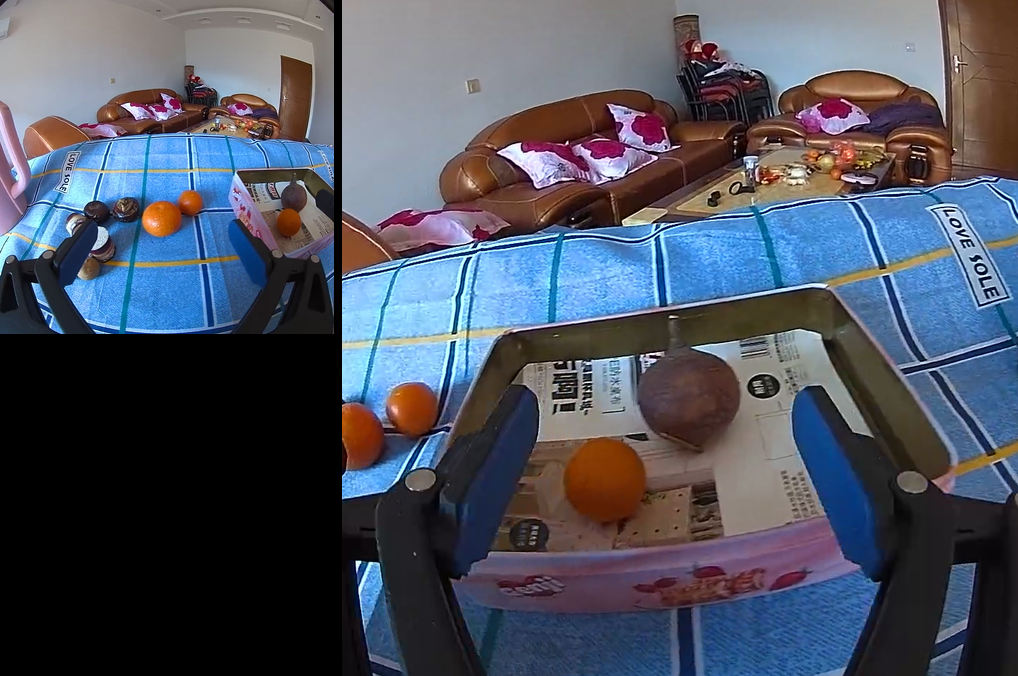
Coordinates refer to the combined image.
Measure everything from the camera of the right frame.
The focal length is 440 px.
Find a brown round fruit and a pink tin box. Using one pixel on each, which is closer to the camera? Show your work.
Brown round fruit: pixel (688, 402), depth ≈ 19.0 cm
Pink tin box: pixel (658, 570), depth ≈ 11.7 cm
Depths: 11.7 < 19.0
Answer: pink tin box
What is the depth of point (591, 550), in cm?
16.1
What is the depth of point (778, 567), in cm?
12.2
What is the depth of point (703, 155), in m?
2.844
